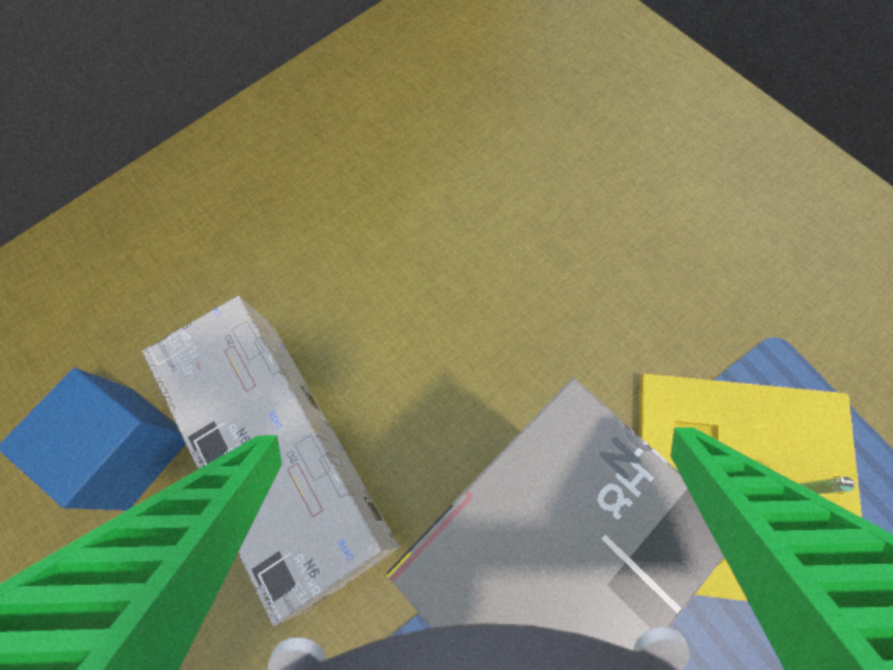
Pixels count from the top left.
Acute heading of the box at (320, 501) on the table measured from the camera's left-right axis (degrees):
58
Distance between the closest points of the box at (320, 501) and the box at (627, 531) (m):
0.021
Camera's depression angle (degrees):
70
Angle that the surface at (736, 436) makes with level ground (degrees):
0
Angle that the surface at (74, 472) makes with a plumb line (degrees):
90
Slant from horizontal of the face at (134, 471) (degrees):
90
